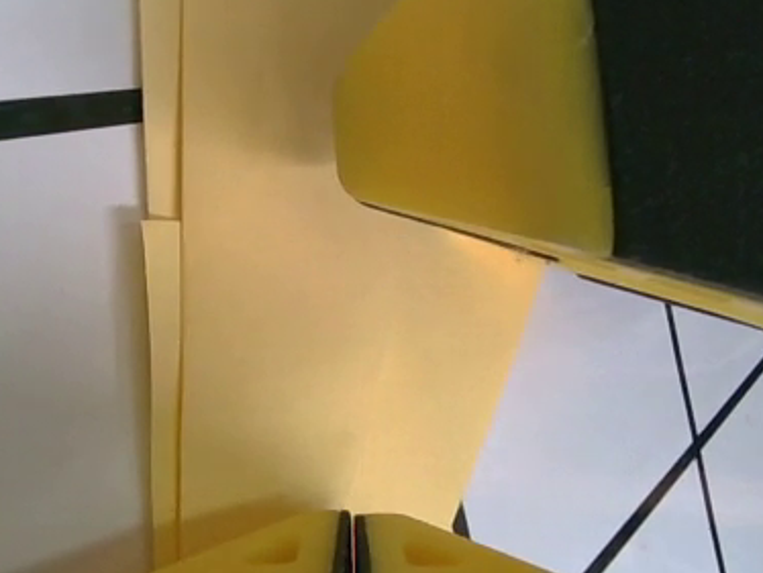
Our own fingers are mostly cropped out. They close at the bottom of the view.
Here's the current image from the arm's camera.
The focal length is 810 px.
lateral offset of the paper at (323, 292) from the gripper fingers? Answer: 0.4 centimeters to the left
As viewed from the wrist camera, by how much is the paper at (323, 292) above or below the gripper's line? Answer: 1.8 centimeters up
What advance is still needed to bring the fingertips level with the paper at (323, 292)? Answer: 3.0 centimeters
